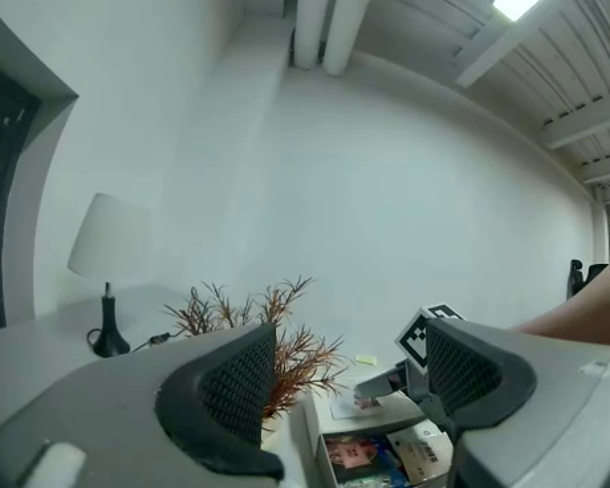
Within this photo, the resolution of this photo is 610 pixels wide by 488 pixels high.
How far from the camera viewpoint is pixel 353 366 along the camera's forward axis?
0.526 metres

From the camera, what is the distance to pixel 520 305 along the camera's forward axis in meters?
1.215

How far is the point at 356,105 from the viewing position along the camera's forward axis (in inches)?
44.63

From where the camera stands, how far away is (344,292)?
1146 mm

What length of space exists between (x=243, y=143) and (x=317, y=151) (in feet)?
1.471

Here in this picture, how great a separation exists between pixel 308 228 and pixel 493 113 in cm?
208.1

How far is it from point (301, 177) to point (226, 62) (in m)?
0.822

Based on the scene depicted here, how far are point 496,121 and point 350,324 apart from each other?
229.5 cm

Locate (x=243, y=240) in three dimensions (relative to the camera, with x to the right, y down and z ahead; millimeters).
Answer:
(-340, -15, 1114)

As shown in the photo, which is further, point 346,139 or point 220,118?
point 346,139

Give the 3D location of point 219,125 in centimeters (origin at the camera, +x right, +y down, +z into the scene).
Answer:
(-44.8, -57.1, 88.3)

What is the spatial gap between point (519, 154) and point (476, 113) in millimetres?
695

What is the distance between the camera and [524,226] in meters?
1.202

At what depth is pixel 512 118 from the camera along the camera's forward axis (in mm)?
1133

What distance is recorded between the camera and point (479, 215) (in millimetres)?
1179

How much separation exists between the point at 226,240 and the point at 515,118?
2.865 m

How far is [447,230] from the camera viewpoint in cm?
117.0

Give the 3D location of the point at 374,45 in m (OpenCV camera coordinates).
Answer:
(0.477, -1.559, 1.056)

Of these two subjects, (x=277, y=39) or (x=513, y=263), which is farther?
(x=513, y=263)

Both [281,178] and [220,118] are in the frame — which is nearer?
[220,118]

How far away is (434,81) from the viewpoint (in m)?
1.093
